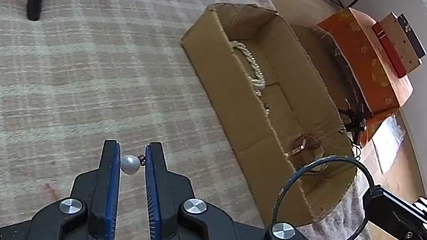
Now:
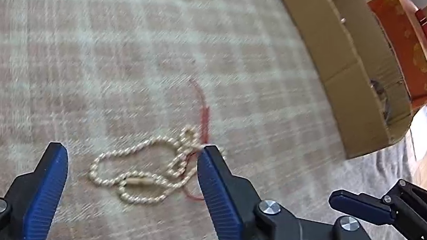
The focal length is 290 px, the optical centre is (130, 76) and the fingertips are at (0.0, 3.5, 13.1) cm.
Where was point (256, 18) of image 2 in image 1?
[147, 93]
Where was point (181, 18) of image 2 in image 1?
[45, 110]
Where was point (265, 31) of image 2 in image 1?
[157, 107]
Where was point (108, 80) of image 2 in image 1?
out of view
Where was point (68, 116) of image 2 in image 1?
out of view
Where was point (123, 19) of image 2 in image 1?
out of view
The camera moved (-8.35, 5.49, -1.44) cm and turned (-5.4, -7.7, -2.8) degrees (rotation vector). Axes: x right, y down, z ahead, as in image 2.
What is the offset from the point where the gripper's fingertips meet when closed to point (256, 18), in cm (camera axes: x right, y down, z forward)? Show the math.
In image 1: (147, 93)
Lens distortion: too large to triangulate
Depth ≈ 29.1 cm
Right of the camera ≈ 13.8 cm
Down from the camera ≈ -6.3 cm
From the fingertips = (right, down, depth) - fingertips = (13.8, -6.3, 29.1) - (0.0, 3.5, 13.1) = (13.8, -9.8, 16.0) cm
Between the fingers? no
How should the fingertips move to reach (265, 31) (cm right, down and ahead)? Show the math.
In image 1: (157, 107)
Lens distortion: too large to triangulate
Depth ≈ 28.8 cm
Right of the camera ≈ 14.7 cm
Down from the camera ≈ -4.9 cm
From the fingertips = (right, down, depth) - fingertips = (14.7, -4.9, 28.8) - (0.0, 3.5, 13.1) = (14.7, -8.4, 15.7) cm
Between the fingers? no
